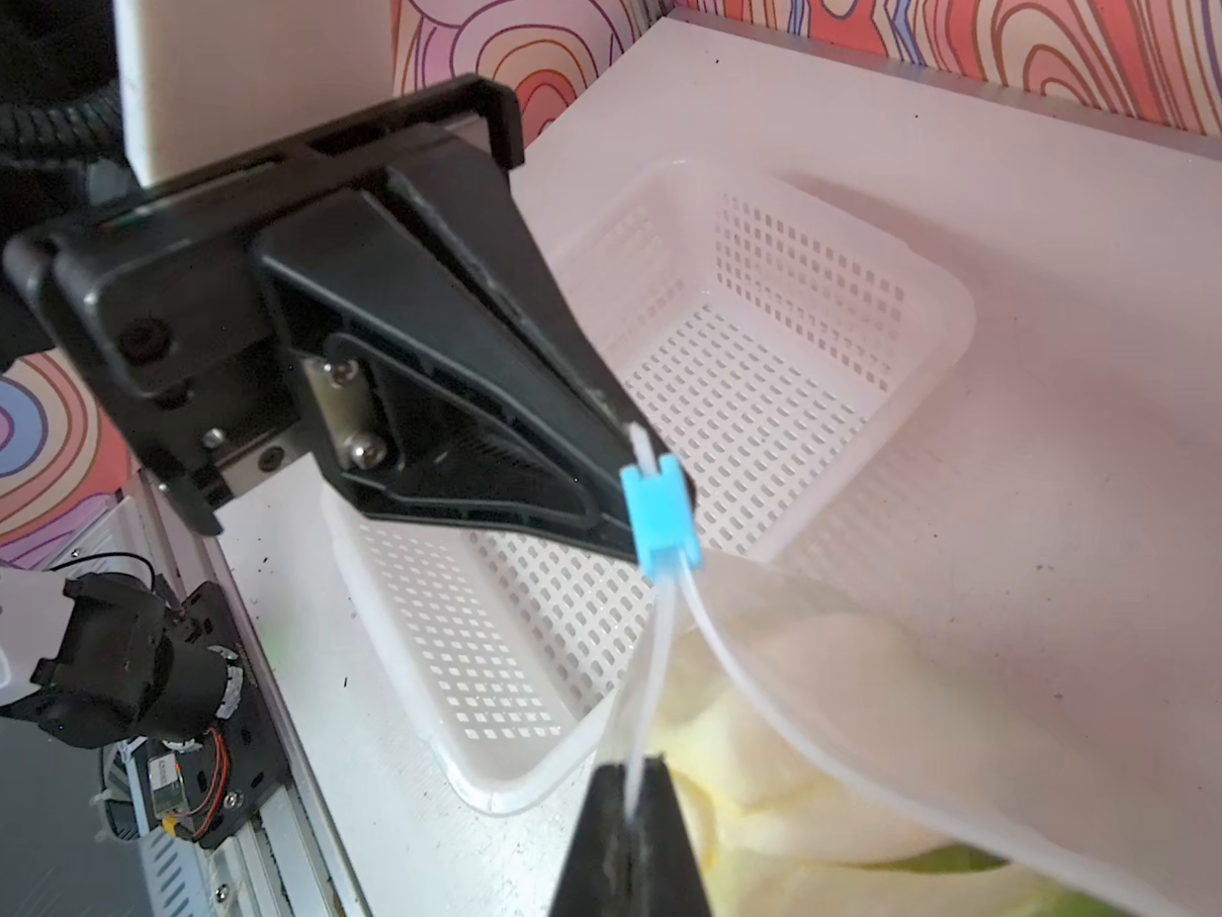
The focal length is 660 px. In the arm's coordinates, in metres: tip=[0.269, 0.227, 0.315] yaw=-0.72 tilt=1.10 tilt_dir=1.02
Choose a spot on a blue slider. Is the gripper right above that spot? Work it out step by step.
Blue slider: at (659, 510)
Spot straight below the gripper: (822, 875)
Error right in the picture ≈ 0.011 m, ignoring height (the point only appears left of the landing spot because of the viewpoint)
Error up in the picture ≈ 0.035 m
Picture right, in the arm's axes = (cos(yaw), sin(yaw)) = (cos(-0.72), sin(-0.72)) = (0.752, -0.659)
Picture up, in the arm's axes = (-sin(yaw), cos(yaw)) = (0.659, 0.752)
Move = error right · picture right + error up · picture up = 0.011 · (0.752, -0.659) + 0.035 · (0.659, 0.752) = (0.031, 0.019) m
New position = tip + move = (0.269, 0.227) + (0.031, 0.019) = (0.300, 0.246) m
Distance to move = √(0.031² + 0.019²) = 0.036 m
Lined up (within 0.02 m)? 0.036 ≥ 0.02, so no
